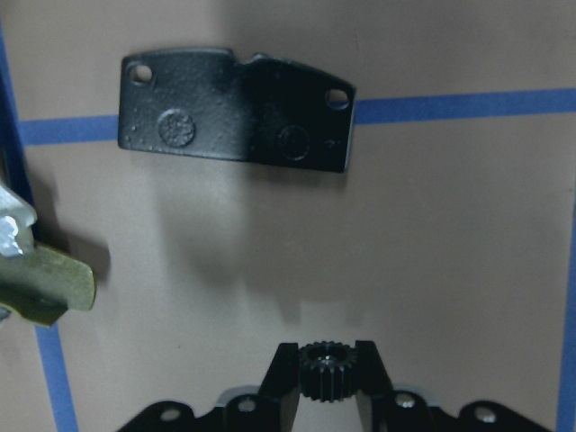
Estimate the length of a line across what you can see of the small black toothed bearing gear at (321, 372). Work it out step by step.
Physical span ≈ 1.7 cm
Opposite edges: (300, 372), (355, 372)
Span in pixels = 355 - 300 = 55 px
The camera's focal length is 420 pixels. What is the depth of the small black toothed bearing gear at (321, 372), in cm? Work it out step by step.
Distance = focal length * physical span / span in pixels = 420 * 1.7 / 55 = 13.0 cm
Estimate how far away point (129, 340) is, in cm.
18.8
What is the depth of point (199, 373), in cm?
19.3
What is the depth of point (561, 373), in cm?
20.5
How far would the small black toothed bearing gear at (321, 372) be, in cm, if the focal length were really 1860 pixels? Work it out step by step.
Distance = focal length * physical span / span in pixels = 1860 * 1.7 / 55 = 57.5 cm
